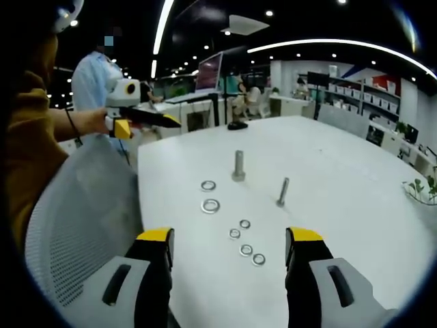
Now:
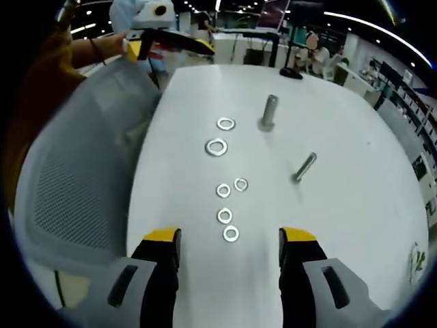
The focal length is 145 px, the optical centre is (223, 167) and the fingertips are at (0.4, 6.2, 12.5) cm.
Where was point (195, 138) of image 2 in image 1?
[189, 204]
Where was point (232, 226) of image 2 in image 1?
[255, 254]
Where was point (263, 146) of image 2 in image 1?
[244, 192]
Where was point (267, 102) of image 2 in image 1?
[235, 157]
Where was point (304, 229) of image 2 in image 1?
[310, 229]
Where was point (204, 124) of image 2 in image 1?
[190, 190]
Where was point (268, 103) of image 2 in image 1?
[237, 158]
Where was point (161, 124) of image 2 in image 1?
[151, 199]
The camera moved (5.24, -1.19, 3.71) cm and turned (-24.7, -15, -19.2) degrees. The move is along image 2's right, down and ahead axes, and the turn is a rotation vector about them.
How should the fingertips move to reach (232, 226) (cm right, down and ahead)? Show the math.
Match in image 1: (255, 254)
Lens distortion: significant, but it mostly cancels in the depth
Corrected for the turn = (255, 254) rotated by (24.7, 15, 19.2) degrees = (270, 197)
Shift in x = 270 − 232 = 38 px
Pixels from centre = 270 − 223 = 47 px
Depth = (focal length × move right − pixels from centre × move ahead) ÷ shift = (145 × 5.24 − 47 × 3.71) ÷ 38 = (759.8 − 174.37) ÷ 38 = 585.43 ÷ 38 = 15.4 cm
Right of the camera ≈ 1.0 cm
Down from the camera ≈ 6.7 cm
From the fingertips = (right, down, depth) − fingertips = (1.0, 6.7, 15.4) − (0.4, 6.2, 12.5) = (0.6, 0.5, 2.9) cm
If I closed now, would that point be between the fingertips? no
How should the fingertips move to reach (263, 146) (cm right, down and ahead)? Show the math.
Match in image 1: (244, 192)
Lens distortion: small
Corrected for the turn = (244, 192) rotated by (24.7, 15, 19.2) degrees = (286, 142)
Shift in x = 286 − 263 = 23 px
Pixels from centre = 286 − 223 = 63 px
Depth = (focal length × move right − pixels from centre × move ahead) ÷ shift = (145 × 5.24 − 63 × 3.71) ÷ 23 = (759.8 − 233.73) ÷ 23 = 526.07 ÷ 23 = 22.9 cm
Right of the camera = (x − centre x) × depth ÷ focal length = (263 − 223) × 22.9 ÷ 145 = 6.3 cm
Down from the camera = (y − centre y) × depth ÷ focal length = (146 − 167) × 22.9 ÷ 145 = -3.3 cm
From the fingertips = (right, down, depth) − fingertips = (6.3, -3.3, 22.9) − (0.4, 6.2, 12.5) = (5.9, -9.5, 10.4) cm
If I closed now, would that point be between the fingertips? no
